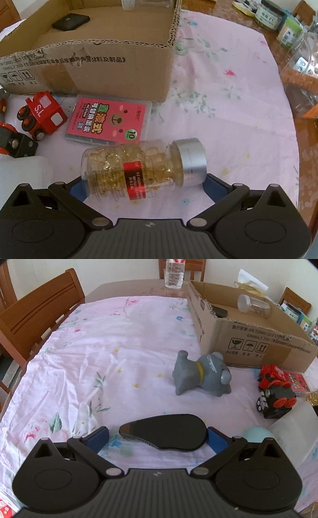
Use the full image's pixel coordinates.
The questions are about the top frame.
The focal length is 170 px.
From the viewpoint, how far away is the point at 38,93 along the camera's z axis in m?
0.152

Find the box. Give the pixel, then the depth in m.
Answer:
[111,56], 0.118 m

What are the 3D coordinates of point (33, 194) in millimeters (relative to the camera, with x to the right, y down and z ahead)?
(-65, 33, 62)

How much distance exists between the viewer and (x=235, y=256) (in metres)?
0.035

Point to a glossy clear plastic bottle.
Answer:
(133, 168)

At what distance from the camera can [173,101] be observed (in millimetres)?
182

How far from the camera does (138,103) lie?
0.557 ft

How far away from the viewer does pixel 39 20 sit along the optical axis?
0.626 ft

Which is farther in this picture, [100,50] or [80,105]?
[80,105]

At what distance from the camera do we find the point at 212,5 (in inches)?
12.84

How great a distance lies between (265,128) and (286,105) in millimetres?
75

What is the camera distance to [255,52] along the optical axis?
24.4cm

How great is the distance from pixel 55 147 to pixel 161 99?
0.125 meters

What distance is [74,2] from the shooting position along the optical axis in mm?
249

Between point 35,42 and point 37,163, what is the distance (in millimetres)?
243

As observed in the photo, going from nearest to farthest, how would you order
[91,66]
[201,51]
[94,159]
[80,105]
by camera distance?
[94,159] → [91,66] → [80,105] → [201,51]

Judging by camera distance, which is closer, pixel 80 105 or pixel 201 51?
pixel 80 105

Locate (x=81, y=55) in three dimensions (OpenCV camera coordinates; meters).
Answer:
(-0.064, -0.063, 0.117)

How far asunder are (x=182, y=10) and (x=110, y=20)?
0.158 meters
